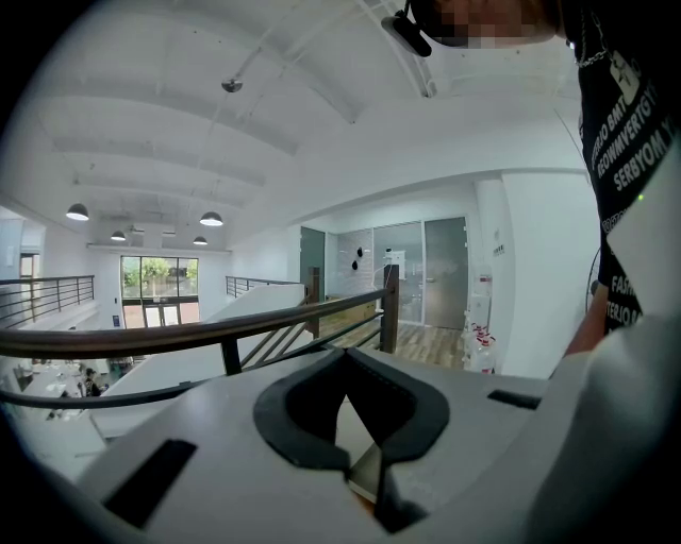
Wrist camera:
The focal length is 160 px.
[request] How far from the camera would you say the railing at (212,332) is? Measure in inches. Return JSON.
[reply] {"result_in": 17.7}
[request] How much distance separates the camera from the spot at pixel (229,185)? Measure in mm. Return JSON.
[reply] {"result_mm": 3749}
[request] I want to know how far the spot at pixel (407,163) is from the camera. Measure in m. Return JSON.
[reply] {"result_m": 1.662}
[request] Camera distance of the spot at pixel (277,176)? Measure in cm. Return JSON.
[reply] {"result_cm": 353.1}
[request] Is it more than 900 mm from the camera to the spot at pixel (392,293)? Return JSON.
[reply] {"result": true}
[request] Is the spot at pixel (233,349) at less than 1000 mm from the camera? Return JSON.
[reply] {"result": true}
